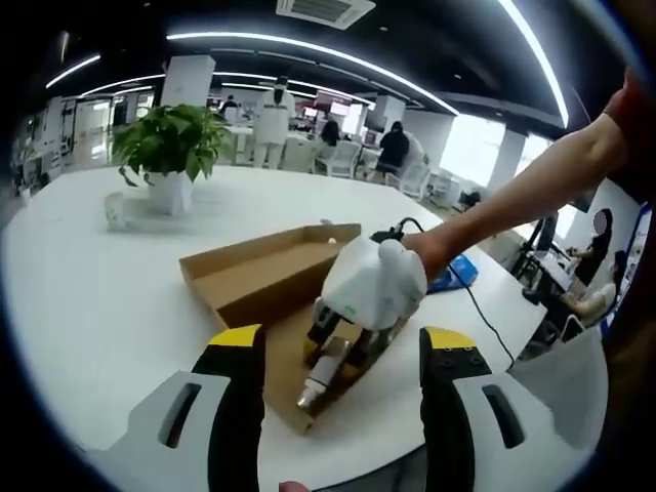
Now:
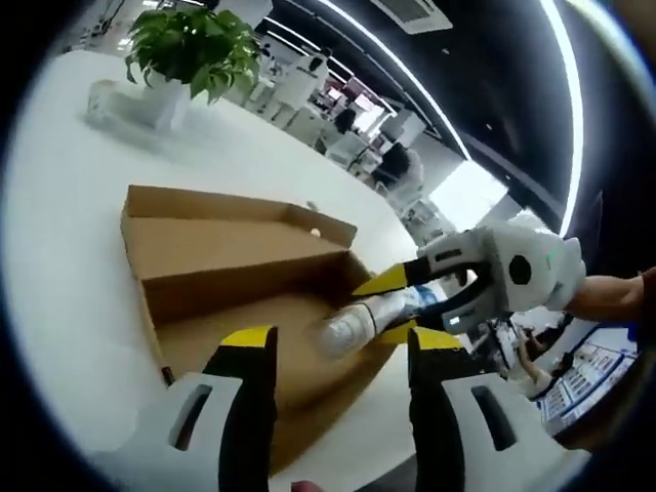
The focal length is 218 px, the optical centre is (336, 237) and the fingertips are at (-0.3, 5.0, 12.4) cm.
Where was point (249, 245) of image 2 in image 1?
[283, 266]
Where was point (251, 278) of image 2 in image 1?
[292, 286]
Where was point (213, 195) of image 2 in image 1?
[244, 243]
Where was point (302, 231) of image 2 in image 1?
[322, 243]
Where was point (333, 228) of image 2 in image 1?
[343, 231]
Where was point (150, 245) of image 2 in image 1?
[213, 289]
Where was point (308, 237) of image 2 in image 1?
[327, 246]
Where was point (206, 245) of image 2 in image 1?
[252, 276]
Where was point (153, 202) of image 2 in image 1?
[201, 265]
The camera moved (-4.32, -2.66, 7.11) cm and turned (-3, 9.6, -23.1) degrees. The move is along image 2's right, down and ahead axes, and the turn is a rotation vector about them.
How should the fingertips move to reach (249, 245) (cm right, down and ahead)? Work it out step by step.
Match in image 1: (283, 266)
Lens distortion: small
Corrected for the turn = (283, 266) rotated by (3, -9.6, 23.1) degrees = (238, 224)
Disparity in y = 224 − 245 = -21 px
Pixels from centre = 224 − 237 = -13 px
Depth = (focal length × move down − pixels from centre × move ahead) / disparity = (218 × (-2.66) − (-13) × 7.11) / (-21) = (-579.88 − (-92.43)) / (-21) = -487.45 / (-21) = 23.2 cm
Right of the camera ≈ -9.9 cm
Down from the camera ≈ 1.0 cm
Offset = (right, down, depth) − fingertips = (-9.9, 1.0, 23.2) − (-0.3, 5.0, 12.4) = (-9.6, -4.0, 10.8) cm
Is that point where the fingertips would close? no
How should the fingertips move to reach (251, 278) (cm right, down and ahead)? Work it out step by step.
Match in image 1: (292, 286)
Lens distortion: small
Corrected for the turn = (292, 286) rotated by (3, -9.6, 23.1) degrees = (239, 247)
Disparity in y = 247 − 278 = -31 px
Pixels from centre = 247 − 237 = 10 px
Depth = (focal length × move down − pixels from centre × move ahead) / disparity = (218 × (-2.66) − 10 × 7.11) / (-31) = (-579.88 − 71.1) / (-31) = -650.98 / (-31) = 21.0 cm
Right of the camera ≈ -8.8 cm
Down from the camera ≈ 4.3 cm
Offset = (right, down, depth) − fingertips = (-8.8, 4.3, 21.0) − (-0.3, 5.0, 12.4) = (-8.5, -0.7, 8.6) cm
Is that point where the fingertips would close? no
